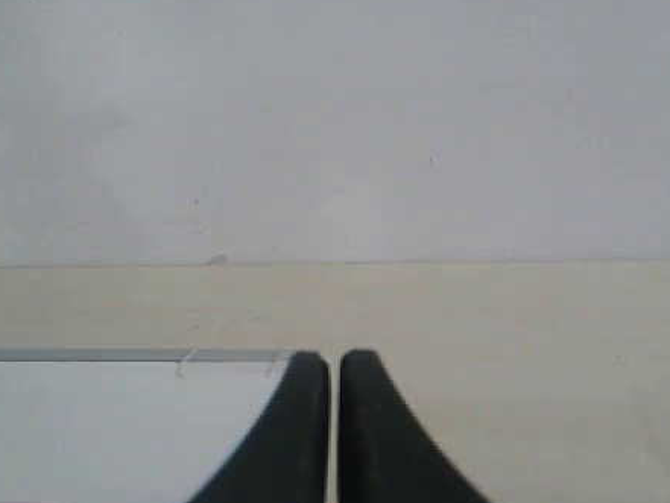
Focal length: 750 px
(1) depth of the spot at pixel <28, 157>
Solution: roughly 69.8 centimetres
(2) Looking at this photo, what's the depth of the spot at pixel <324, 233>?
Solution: roughly 70.0 centimetres
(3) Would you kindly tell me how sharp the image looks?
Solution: Rather soft and slightly blurry.
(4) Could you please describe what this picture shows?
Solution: Two dark gripper fingers reach over a pale wood-toned surface with a flat white panel with a grey edge at the lower left, in front of a plain, slightly marked whitish wall.
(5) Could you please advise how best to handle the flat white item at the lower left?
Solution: Gently, gripping it by an edge if it's loose.
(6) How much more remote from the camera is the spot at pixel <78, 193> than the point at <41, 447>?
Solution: roughly 22.9 centimetres
